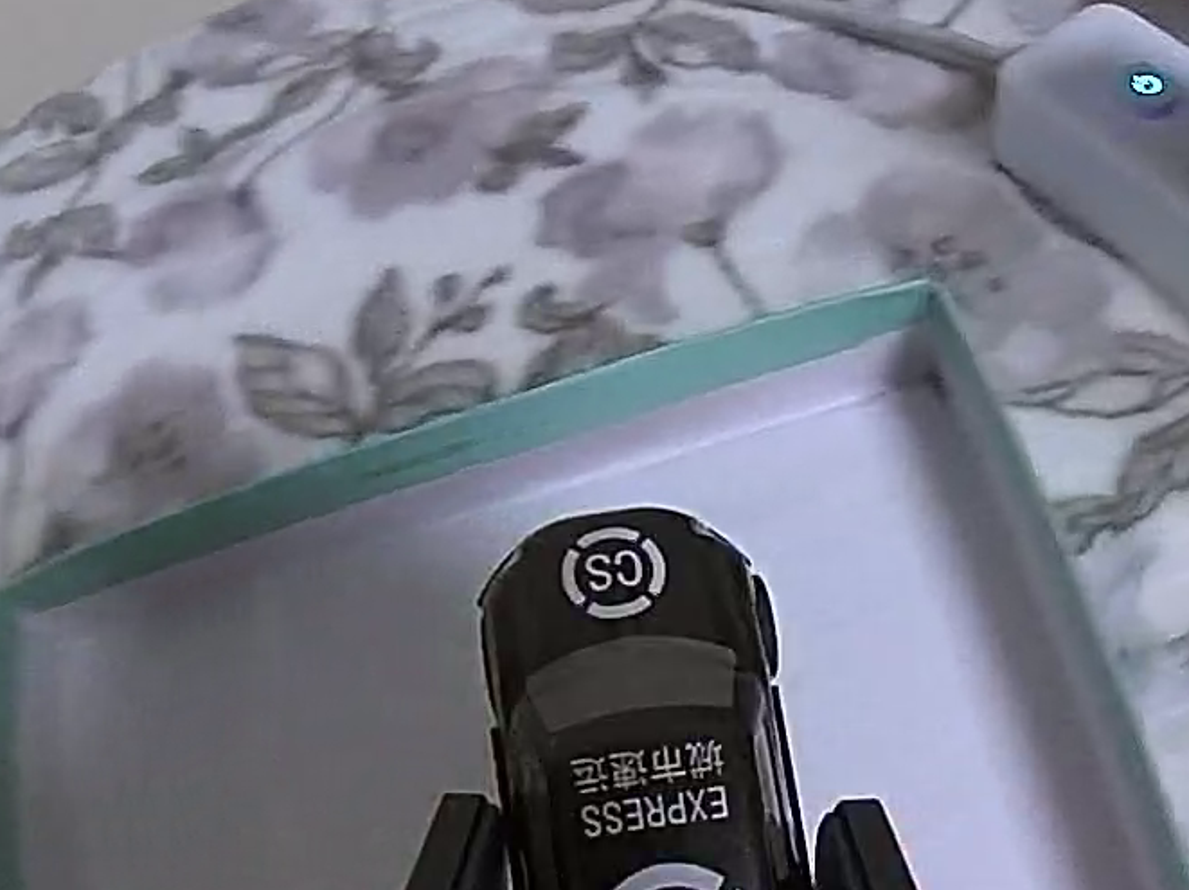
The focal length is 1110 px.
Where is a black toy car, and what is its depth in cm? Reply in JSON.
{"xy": [623, 628], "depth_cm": 11.6}
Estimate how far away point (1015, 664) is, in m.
0.206
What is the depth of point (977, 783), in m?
0.198
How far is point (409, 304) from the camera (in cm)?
28.4
